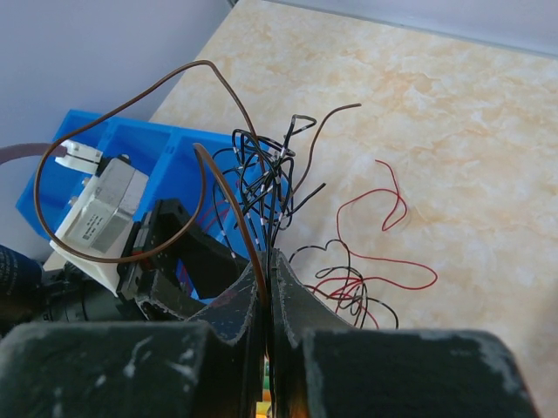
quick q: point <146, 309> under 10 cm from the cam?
no

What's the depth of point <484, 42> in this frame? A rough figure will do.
46 cm

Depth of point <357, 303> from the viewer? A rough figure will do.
41 cm

